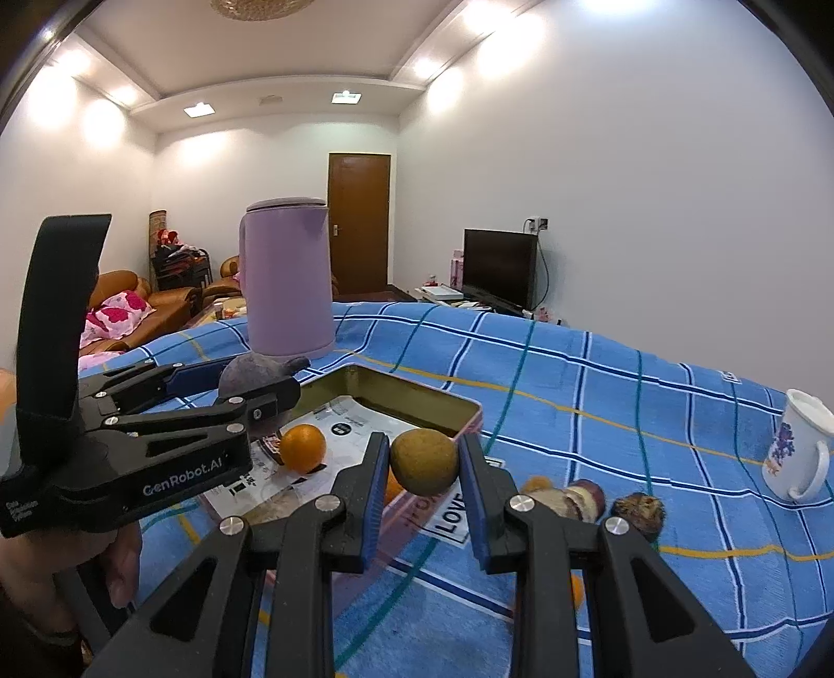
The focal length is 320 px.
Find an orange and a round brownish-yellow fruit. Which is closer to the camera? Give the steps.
Orange: at (302, 443), depth ~ 22.2 cm
Round brownish-yellow fruit: at (424, 457), depth ~ 10.8 cm
Comparison: 10.8 < 22.2
Answer: round brownish-yellow fruit
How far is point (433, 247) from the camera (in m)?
3.14
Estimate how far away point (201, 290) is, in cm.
298.3
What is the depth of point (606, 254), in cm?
132.1
